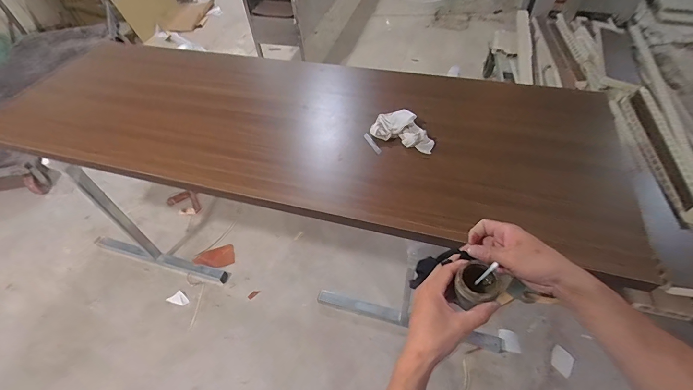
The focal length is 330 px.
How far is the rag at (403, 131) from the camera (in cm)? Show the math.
Edge pixels: (372, 125), (435, 145)
True size ≈ 20.7 cm
Apparent size = √((435 − 372)² + (145 − 125)²) = 66 px
Depth = focal length × true size ÷ apparent size = 330 × 20.7 ÷ 66 = 103.5 cm
